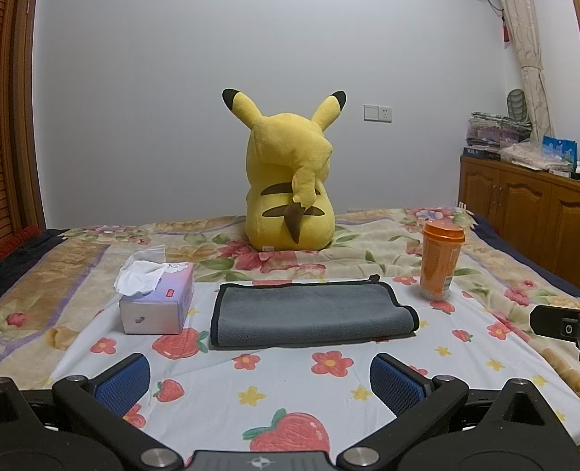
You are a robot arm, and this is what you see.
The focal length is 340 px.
Estimate the distance between the camera and the folded grey towel near [312, 315]. In millimetres, please. A rough figure will do.
That's 499 millimetres.
Is it more than 200 millimetres from the camera to the surface at [429, 435]? Reply YES or NO.
NO
Which of the surface at [277, 102] and the surface at [6, 119] is the camera farther from?
It would be the surface at [277, 102].
Find which of the surface at [243, 349] and the surface at [139, 447] lies farther from the camera.
the surface at [243, 349]
Is the surface at [101, 255] further away from the camera than the surface at [92, 94]? Reply YES or NO.
NO
Measure the straight-line distance from the folded grey towel near [312, 315] to the surface at [139, 447]. In millimetres, please. A rough figure will do.
About 455 millimetres.
